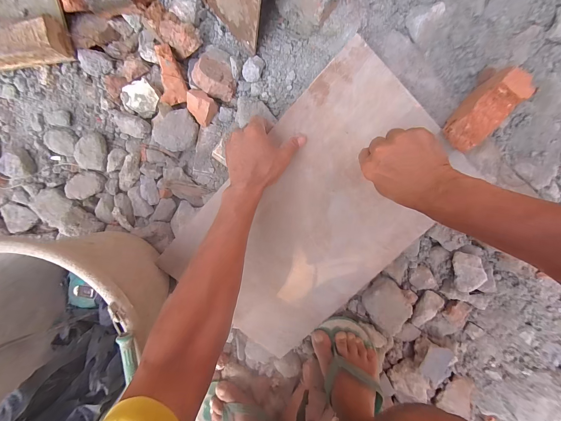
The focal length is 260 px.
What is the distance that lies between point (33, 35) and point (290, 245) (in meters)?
0.522

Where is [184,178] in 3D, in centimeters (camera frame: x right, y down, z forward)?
(-17.9, -6.0, 47.6)

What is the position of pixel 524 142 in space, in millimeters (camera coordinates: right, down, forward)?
(407, -114, 426)

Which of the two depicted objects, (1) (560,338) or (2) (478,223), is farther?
(1) (560,338)

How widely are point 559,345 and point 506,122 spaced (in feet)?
1.373

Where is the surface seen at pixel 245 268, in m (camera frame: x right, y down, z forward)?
(-0.059, 0.098, 0.431)

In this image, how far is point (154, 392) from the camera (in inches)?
9.06

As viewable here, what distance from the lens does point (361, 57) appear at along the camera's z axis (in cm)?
35.9

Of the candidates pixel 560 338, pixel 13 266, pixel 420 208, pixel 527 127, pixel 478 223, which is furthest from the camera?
pixel 560 338

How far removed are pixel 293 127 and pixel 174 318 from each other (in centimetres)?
29.3

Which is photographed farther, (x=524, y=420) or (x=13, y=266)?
(x=524, y=420)

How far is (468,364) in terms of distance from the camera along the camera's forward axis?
1.642ft

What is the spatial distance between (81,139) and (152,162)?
0.135 m

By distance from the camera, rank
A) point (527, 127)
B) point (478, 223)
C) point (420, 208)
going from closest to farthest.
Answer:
1. point (478, 223)
2. point (420, 208)
3. point (527, 127)

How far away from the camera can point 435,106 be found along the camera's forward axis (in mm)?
409

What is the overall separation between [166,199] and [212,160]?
115 mm

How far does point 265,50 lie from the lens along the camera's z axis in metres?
0.426

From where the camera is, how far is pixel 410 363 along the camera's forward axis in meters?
0.494

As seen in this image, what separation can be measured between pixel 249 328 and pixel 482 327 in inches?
17.23

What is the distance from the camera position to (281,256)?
0.436 m

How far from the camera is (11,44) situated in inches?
15.69

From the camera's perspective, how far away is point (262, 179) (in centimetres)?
32.6
